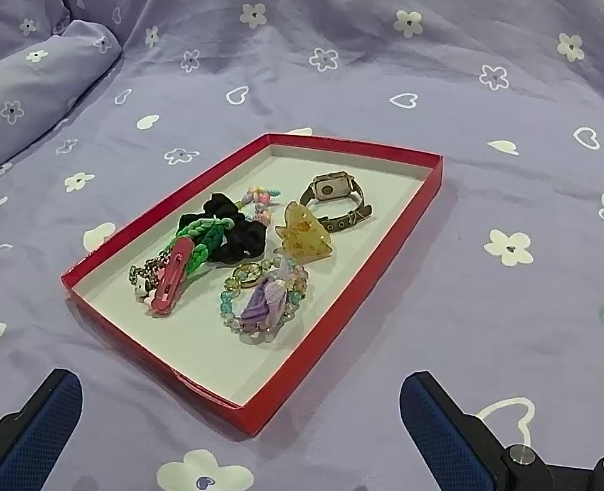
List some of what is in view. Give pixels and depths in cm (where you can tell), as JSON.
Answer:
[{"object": "red-rimmed white tray", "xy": [362, 295], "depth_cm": 24.4}, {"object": "watch", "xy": [333, 194], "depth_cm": 35.3}, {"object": "green braided band", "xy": [207, 239]}]

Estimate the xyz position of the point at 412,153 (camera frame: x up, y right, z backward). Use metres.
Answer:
(0.087, 0.108, -0.353)

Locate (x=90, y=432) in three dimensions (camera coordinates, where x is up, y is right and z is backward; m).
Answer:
(-0.105, -0.114, -0.173)

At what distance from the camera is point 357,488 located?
0.15 metres

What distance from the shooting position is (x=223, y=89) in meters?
0.55

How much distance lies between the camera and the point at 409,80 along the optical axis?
1.569 ft

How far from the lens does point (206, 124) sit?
50.3 centimetres

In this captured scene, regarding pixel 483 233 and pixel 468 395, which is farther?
pixel 483 233

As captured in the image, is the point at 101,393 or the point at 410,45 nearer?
the point at 101,393

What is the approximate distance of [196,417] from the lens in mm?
186

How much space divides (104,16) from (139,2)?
126 mm

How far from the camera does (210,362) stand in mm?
223

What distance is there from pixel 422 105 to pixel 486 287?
0.910ft

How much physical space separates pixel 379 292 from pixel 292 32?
450mm

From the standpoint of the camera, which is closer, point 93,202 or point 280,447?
point 280,447

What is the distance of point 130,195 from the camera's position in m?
0.39

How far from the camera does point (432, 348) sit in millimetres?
215

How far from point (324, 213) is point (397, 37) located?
1.077 feet
